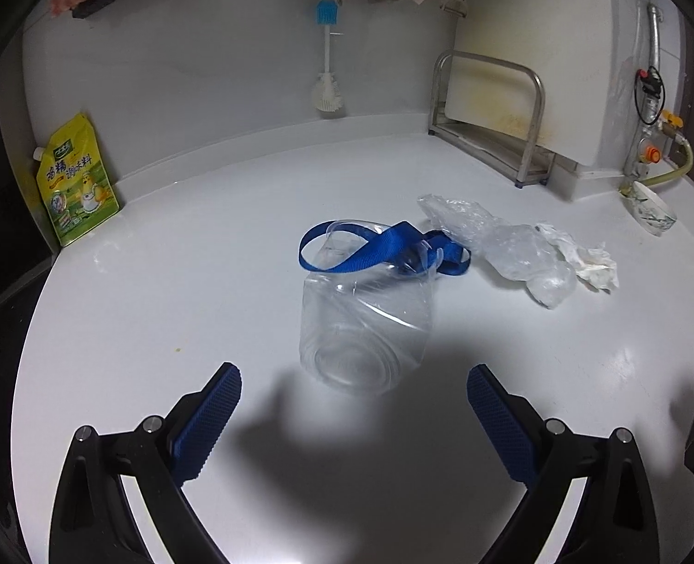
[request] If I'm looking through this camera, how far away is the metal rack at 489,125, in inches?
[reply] Roughly 13.0in.
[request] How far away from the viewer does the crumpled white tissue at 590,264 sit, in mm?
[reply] Roughly 188mm.
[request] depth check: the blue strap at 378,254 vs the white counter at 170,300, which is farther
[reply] The white counter.
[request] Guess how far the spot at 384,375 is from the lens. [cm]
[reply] Roughly 15.5cm.
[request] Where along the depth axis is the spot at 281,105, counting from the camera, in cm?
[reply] Roughly 34.6cm.
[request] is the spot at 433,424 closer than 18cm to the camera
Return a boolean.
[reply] True
